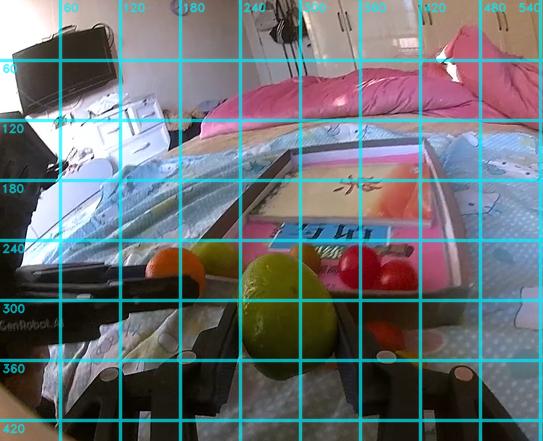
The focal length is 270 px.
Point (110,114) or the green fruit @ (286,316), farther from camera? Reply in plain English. Point (110,114) is the farther one.
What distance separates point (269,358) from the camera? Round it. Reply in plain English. That's 0.09 m.
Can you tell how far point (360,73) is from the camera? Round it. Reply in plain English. Around 1.04 m.
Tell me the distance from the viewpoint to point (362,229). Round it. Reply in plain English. 0.24 m from the camera.
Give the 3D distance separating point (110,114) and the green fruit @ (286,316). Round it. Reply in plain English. Around 1.73 m, point to point.
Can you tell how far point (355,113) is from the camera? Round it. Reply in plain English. The camera is 0.70 m from point (355,113).
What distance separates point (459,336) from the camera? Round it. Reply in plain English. The depth is 0.12 m.
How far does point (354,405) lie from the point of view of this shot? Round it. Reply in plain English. Its depth is about 0.06 m.
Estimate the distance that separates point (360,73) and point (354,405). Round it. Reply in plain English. It comes to 1.29 m.
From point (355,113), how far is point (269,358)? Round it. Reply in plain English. Straight line: 0.75 m.
